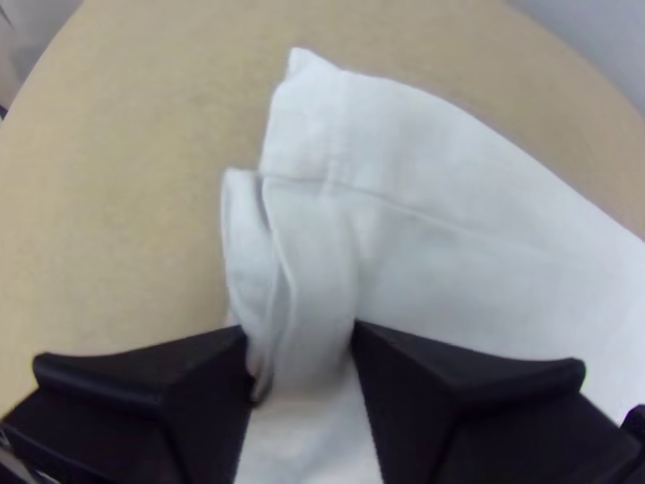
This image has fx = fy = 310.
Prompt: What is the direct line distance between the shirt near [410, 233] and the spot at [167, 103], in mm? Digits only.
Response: 131

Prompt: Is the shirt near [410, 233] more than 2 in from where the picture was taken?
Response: Yes

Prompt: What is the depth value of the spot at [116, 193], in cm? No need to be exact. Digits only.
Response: 12

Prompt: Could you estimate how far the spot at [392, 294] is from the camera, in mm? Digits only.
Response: 118

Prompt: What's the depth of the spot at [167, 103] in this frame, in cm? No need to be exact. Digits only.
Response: 13

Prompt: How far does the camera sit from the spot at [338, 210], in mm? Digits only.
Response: 120

